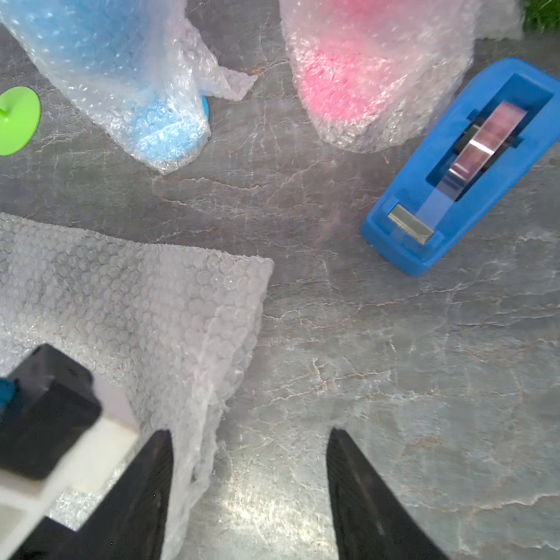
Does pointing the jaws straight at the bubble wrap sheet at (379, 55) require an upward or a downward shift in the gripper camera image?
Up.

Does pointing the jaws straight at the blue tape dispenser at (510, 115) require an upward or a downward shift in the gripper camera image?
Up.

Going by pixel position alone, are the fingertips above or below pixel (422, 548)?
Above.

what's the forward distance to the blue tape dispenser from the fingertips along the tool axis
4.7 inches.

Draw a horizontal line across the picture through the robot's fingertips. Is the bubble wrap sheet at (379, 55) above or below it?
Above.

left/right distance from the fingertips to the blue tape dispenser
5.3 inches right.

